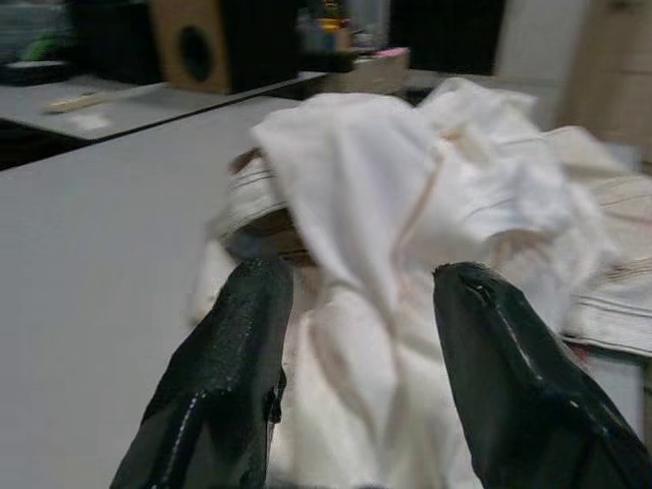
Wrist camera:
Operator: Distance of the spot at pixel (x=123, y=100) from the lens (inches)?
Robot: 35.7 inches
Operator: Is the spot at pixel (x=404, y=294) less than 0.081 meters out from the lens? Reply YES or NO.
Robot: NO
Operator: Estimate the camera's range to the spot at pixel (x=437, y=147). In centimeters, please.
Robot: 26.2 centimeters
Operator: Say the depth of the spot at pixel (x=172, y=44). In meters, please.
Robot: 0.957 meters
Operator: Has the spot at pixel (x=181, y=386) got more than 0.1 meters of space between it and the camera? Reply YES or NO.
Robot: NO
